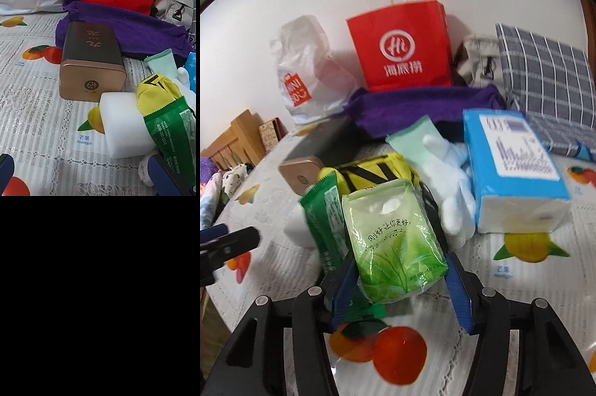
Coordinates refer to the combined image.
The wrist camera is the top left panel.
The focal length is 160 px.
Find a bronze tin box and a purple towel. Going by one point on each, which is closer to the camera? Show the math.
Bronze tin box: pixel (91, 59), depth ≈ 18.2 cm
Purple towel: pixel (123, 25), depth ≈ 38.2 cm
Compare the depths: 18.2 < 38.2
Answer: bronze tin box
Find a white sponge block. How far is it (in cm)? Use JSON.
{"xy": [123, 124], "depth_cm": 16.7}
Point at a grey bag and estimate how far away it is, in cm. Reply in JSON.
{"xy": [174, 2], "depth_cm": 36.1}
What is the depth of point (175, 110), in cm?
15.5
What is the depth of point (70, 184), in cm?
15.7
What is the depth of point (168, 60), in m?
0.26
